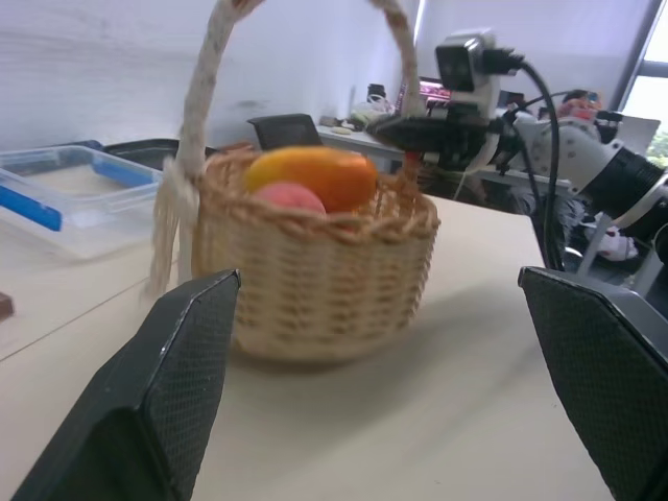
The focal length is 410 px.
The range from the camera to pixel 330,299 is 0.25 metres.
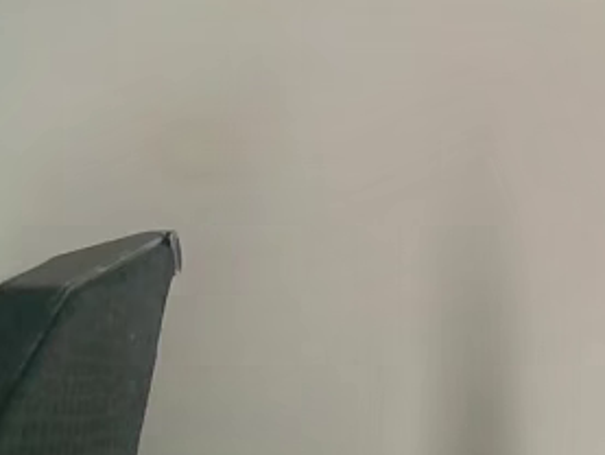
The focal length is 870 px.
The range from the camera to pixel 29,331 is 0.07 metres.
